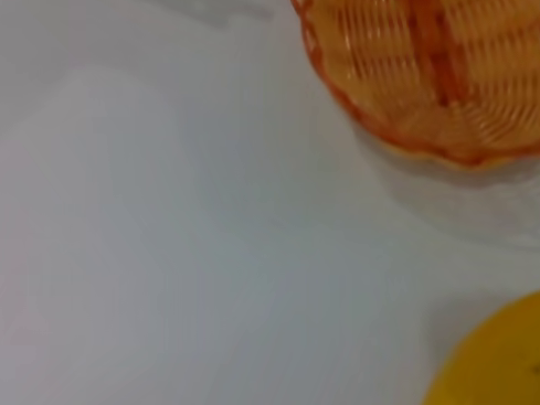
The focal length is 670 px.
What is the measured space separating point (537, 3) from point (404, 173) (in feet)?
0.323

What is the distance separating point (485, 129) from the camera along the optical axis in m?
0.263

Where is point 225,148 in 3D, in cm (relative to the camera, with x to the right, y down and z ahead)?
(-1.9, -2.3, 28.4)

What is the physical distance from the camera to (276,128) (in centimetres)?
28.7

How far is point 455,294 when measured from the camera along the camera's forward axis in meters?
0.241

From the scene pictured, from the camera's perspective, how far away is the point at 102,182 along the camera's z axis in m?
0.283

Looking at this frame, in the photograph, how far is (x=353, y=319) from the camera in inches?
9.49

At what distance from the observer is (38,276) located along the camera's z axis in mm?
265

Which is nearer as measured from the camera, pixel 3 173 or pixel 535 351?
pixel 535 351

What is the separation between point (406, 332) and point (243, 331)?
5.9cm

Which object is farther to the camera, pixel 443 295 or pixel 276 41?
pixel 276 41

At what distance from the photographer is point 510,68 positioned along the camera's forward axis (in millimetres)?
278

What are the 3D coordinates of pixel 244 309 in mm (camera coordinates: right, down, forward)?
(-9, 40, 248)

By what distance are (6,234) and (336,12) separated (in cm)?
16.8

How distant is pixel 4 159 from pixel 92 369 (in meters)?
0.105

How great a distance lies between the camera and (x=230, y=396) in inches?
9.18

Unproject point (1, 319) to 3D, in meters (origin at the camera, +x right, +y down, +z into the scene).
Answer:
(-0.100, 0.044, 0.258)

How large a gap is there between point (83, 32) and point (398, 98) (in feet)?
0.508

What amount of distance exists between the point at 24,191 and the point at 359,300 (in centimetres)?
14.6

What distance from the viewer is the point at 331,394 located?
0.752 ft

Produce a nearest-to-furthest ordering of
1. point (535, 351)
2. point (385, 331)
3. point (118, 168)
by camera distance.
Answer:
point (535, 351) → point (385, 331) → point (118, 168)

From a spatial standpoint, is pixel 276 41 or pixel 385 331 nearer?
pixel 385 331

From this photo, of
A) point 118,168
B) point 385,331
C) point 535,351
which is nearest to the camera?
point 535,351
